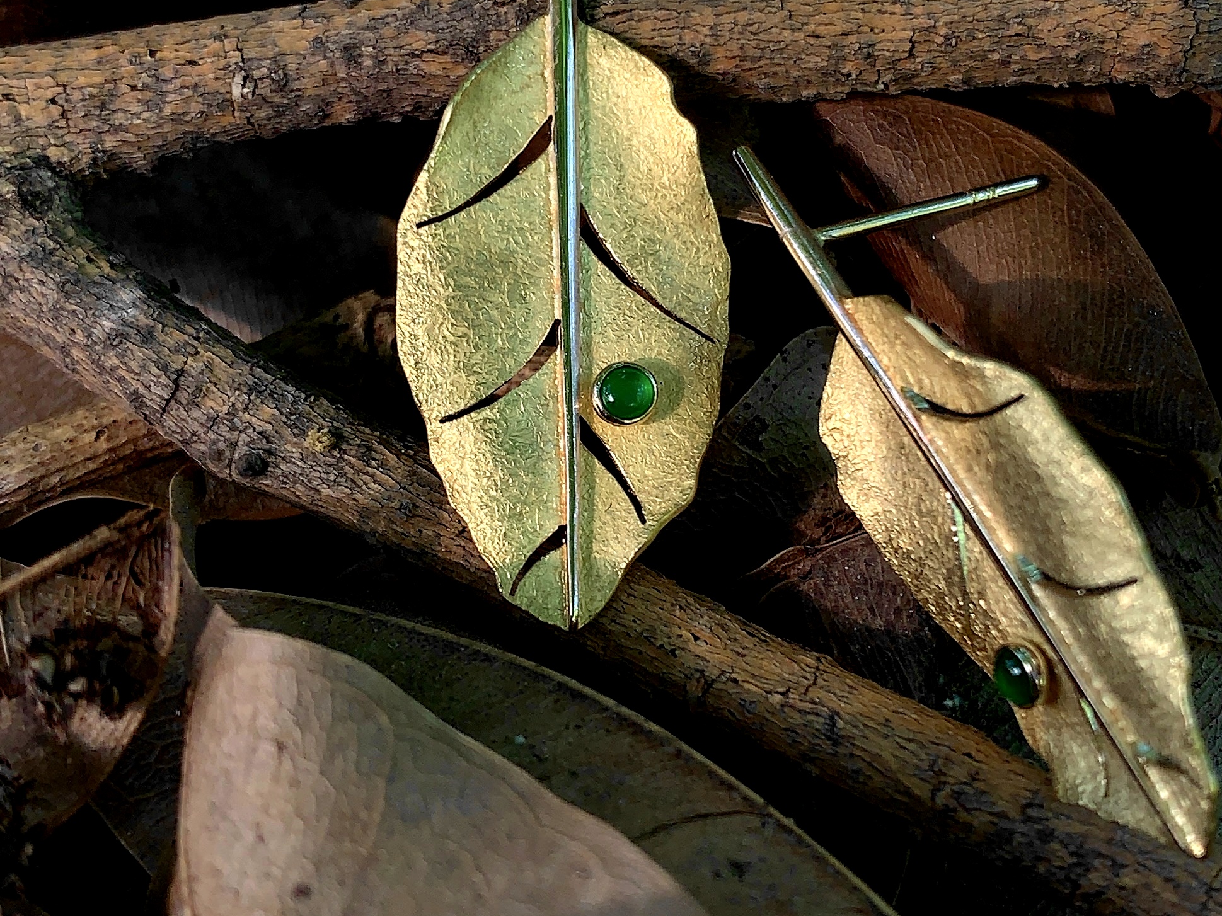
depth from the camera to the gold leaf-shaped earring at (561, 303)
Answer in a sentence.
I'd say 9.5 centimeters.

